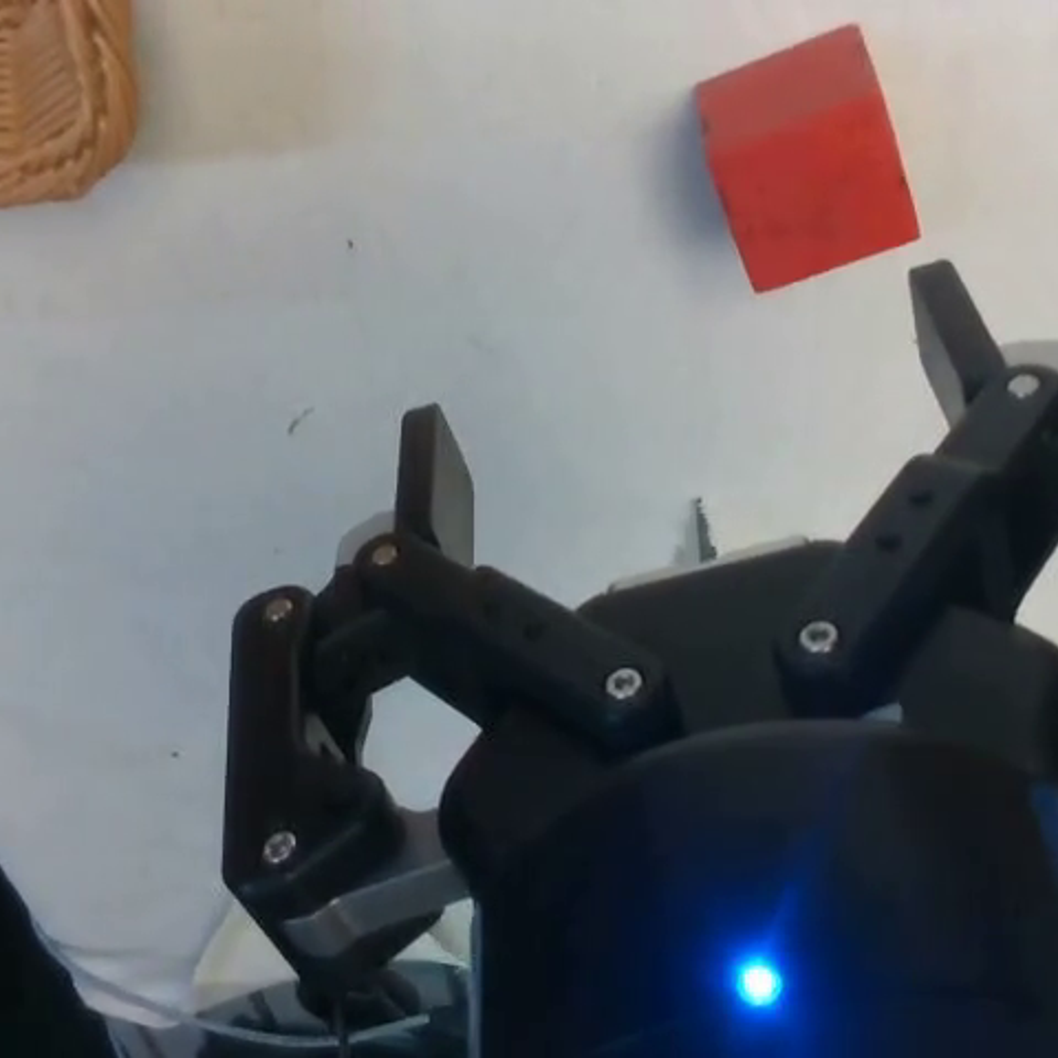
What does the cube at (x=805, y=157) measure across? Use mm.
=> Approximately 49 millimetres.
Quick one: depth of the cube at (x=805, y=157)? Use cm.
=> Approximately 37.1 centimetres.
